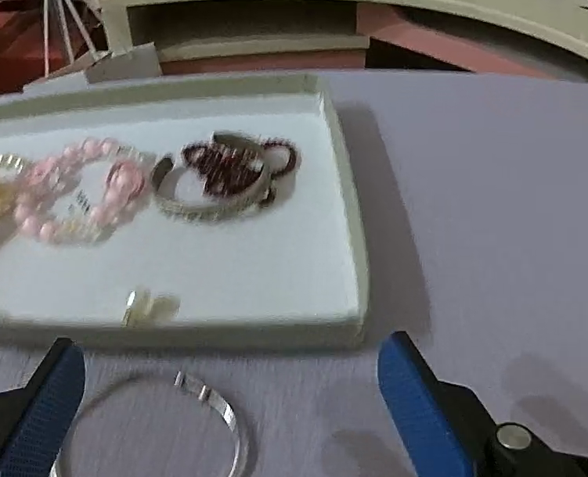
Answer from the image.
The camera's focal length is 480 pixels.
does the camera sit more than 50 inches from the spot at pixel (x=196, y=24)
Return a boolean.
false

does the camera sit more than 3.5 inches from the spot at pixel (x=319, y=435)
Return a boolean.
true

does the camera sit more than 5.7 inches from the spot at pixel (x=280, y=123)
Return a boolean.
true

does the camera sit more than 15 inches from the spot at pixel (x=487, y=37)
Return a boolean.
true

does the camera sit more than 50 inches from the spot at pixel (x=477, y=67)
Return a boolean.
false

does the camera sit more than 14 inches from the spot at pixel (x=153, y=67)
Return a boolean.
true

